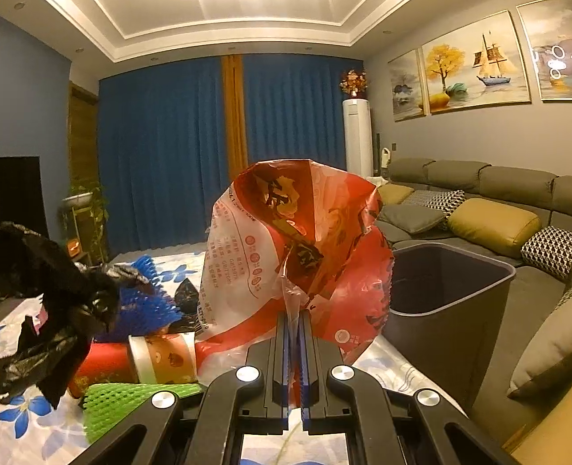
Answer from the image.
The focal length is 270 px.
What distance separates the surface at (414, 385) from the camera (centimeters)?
21.6
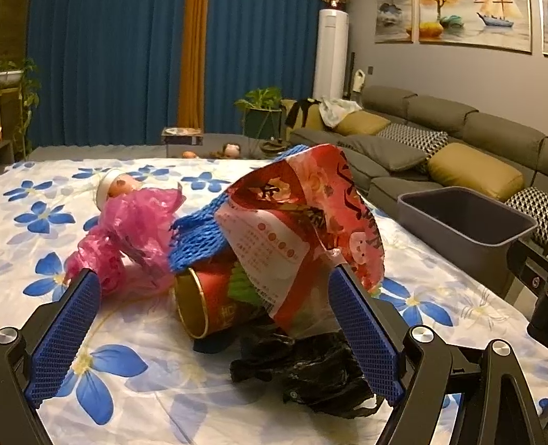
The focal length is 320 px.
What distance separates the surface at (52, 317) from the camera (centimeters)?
7.2
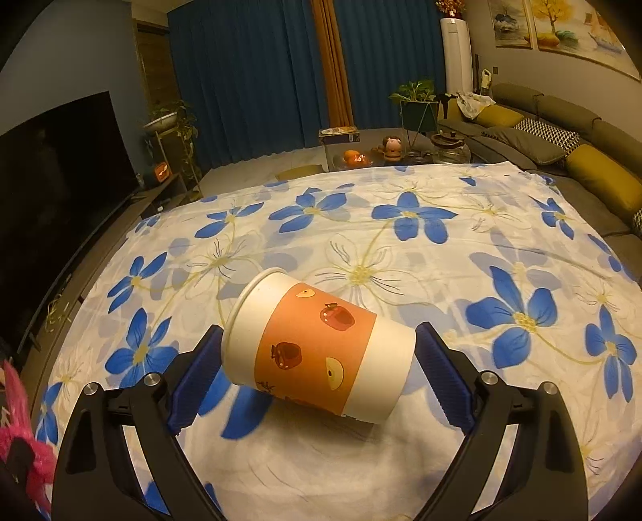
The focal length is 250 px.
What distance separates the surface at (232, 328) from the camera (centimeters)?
10.1
